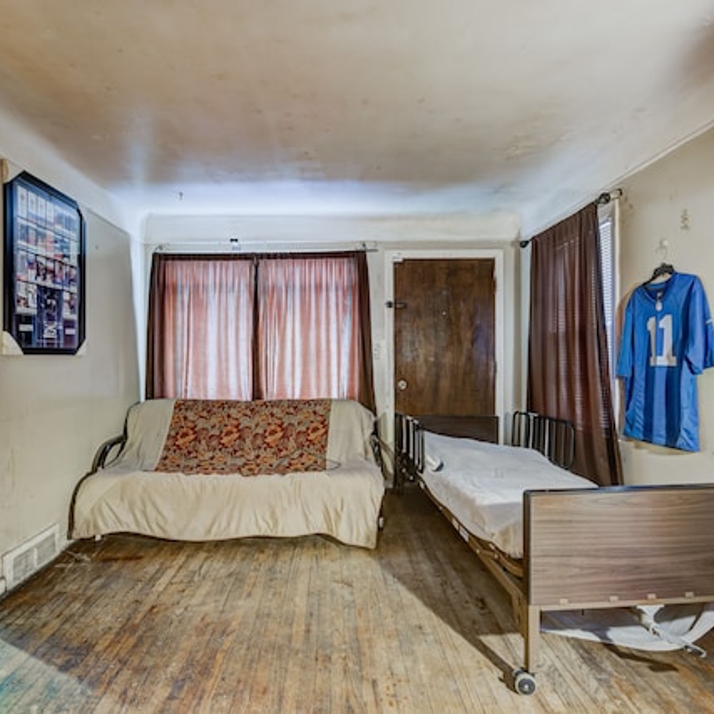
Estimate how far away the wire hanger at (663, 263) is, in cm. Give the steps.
Opposite edges: (664, 237), (651, 283)
Real span ≈ 24.0 cm
Span in pixels = √((664 - 651)² + (283 - 237)²) = 48 px
Focal length ≈ 460 px
Distance = focal length · real span / span in pixels = 460 · 24.0 / 48 = 230.0 cm
